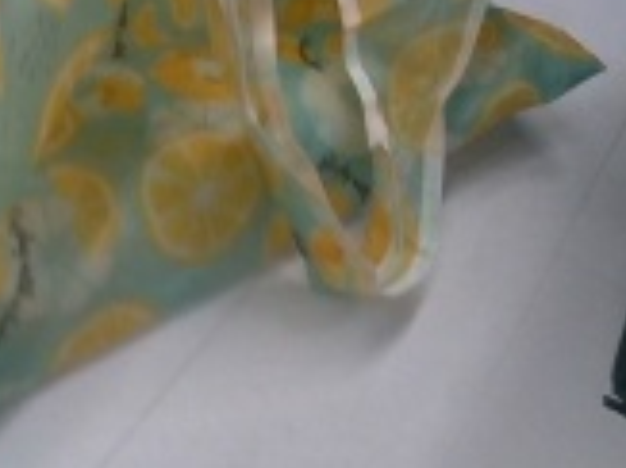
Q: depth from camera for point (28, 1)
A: about 236 mm
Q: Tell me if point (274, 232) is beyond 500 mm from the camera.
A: no
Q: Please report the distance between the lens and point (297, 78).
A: about 323 mm
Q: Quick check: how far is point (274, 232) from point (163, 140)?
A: about 60 mm
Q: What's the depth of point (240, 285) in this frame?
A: about 316 mm
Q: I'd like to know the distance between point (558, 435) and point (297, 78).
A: about 161 mm
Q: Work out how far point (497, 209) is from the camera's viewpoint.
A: about 385 mm
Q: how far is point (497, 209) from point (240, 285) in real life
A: about 129 mm
